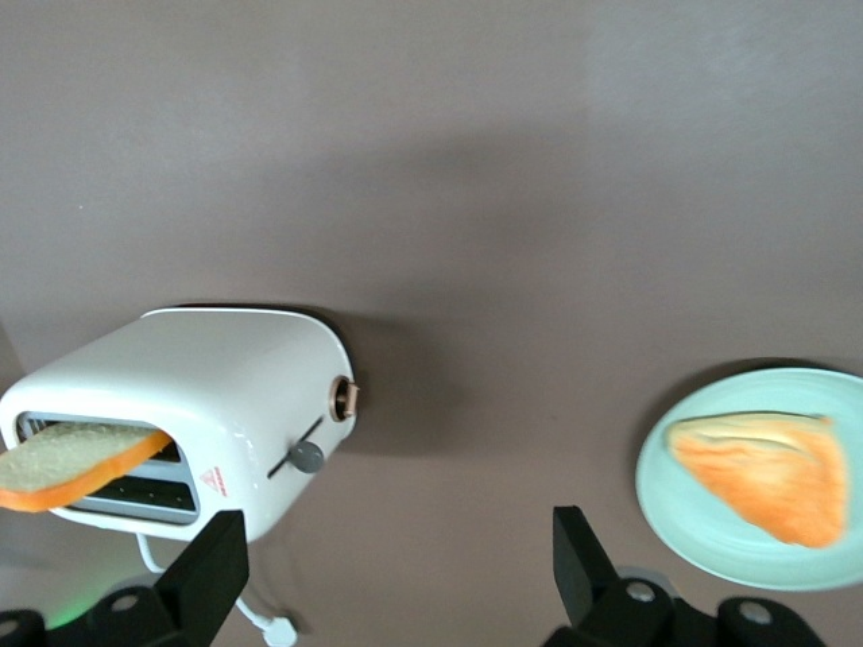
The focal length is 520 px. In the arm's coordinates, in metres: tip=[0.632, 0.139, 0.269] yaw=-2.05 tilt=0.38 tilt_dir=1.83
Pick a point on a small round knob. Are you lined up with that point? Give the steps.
Small round knob: at (347, 396)
Spot straight below the gripper: (525, 265)
Gap right in the image ≈ -0.138 m
Gap up in the image ≈ -0.108 m
Image right, in the arm's axes = (cos(yaw), sin(yaw)) = (cos(-2.05), sin(-2.05)) = (-0.461, -0.887)
Image up, in the arm's axes = (-sin(yaw), cos(yaw)) = (0.887, -0.461)
Move = gap right × image right + gap up × image up = -0.138 × (-0.461, -0.887) + (-0.108) × (0.887, -0.461) = (-0.032, 0.172) m
Target = tip + move = (0.632, 0.139) + (-0.032, 0.172) = (0.600, 0.311) m
Distance to move = √((-0.032)² + 0.172²) = 0.175 m
Lined up (within 0.02 m)? 0.175 ≥ 0.02, so no
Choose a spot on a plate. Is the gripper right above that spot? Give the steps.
Plate: at (701, 533)
Spot straight below the gripper: (525, 265)
Gap right in the image ≈ 0.155 m
Gap up in the image ≈ -0.217 m
Image right, in the arm's axes = (cos(yaw), sin(yaw)) = (cos(-2.05), sin(-2.05)) = (-0.461, -0.887)
Image up, in the arm's axes = (-sin(yaw), cos(yaw)) = (0.887, -0.461)
Move = gap right × image right + gap up × image up = 0.155 × (-0.461, -0.887) + (-0.217) × (0.887, -0.461) = (-0.264, -0.037) m
Target = tip + move = (0.632, 0.139) + (-0.264, -0.037) = (0.368, 0.102) m
Distance to move = √((-0.264)² + (-0.037)²) = 0.267 m
Lined up (within 0.02 m)? 0.267 ≥ 0.02, so no
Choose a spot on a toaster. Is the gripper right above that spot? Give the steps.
Toaster: at (217, 406)
Spot straight below the gripper: (525, 265)
Gap right in the image ≈ -0.173 m
Gap up in the image ≈ -0.059 m
Image right, in the arm's axes = (cos(yaw), sin(yaw)) = (cos(-2.05), sin(-2.05)) = (-0.461, -0.887)
Image up, in the arm's axes = (-sin(yaw), cos(yaw)) = (0.887, -0.461)
Move = gap right × image right + gap up × image up = -0.173 × (-0.461, -0.887) + (-0.059) × (0.887, -0.461) = (0.027, 0.181) m
Target = tip + move = (0.632, 0.139) + (0.027, 0.181) = (0.659, 0.320) m
Distance to move = √(0.027² + 0.181²) = 0.183 m
Lined up (within 0.02 m)? 0.183 ≥ 0.02, so no
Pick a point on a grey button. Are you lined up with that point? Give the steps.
Grey button: at (306, 457)
Spot straight below the gripper: (525, 265)
Gap right in the image ≈ -0.129 m
Gap up in the image ≈ -0.109 m
Image right, in the arm's axes = (cos(yaw), sin(yaw)) = (cos(-2.05), sin(-2.05)) = (-0.461, -0.887)
Image up, in the arm's axes = (-sin(yaw), cos(yaw)) = (0.887, -0.461)
Move = gap right × image right + gap up × image up = -0.129 × (-0.461, -0.887) + (-0.109) × (0.887, -0.461) = (-0.037, 0.165) m
Target = tip + move = (0.632, 0.139) + (-0.037, 0.165) = (0.595, 0.304) m
Distance to move = √((-0.037)² + 0.165²) = 0.169 m
Lined up (within 0.02 m)? 0.169 ≥ 0.02, so no
